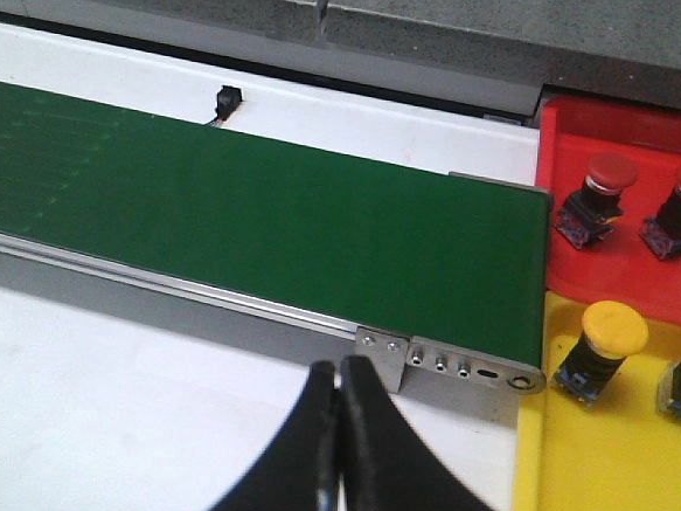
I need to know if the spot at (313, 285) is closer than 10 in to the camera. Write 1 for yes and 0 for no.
0
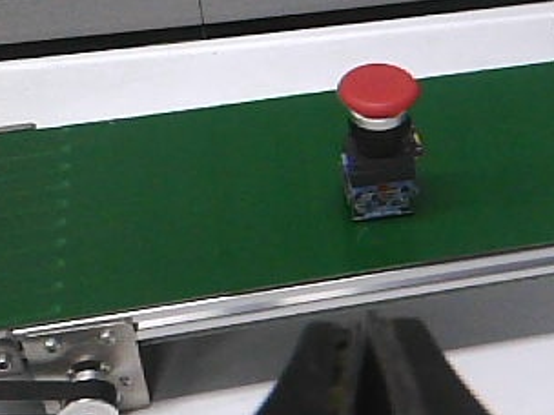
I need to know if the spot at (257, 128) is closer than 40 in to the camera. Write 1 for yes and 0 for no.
1
